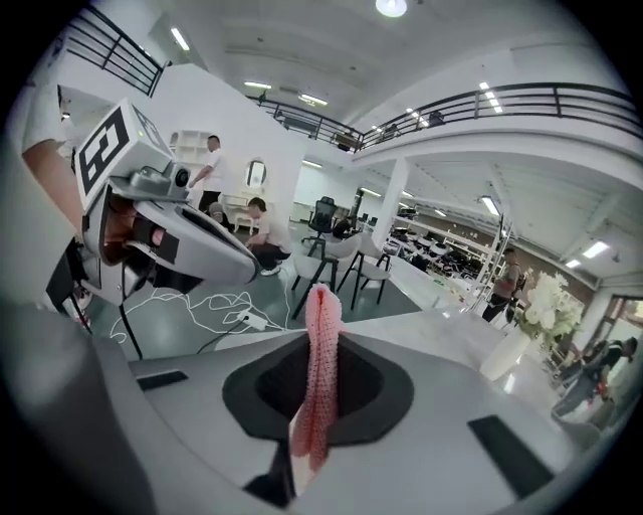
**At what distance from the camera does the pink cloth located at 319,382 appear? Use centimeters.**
7.6 cm

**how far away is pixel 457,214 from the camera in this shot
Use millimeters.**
2159 mm

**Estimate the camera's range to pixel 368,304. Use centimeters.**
189.6 cm

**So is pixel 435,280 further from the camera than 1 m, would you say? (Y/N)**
Y

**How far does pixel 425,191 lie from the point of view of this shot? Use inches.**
168.8 in

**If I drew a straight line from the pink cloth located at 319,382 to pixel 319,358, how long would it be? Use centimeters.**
1.6 cm

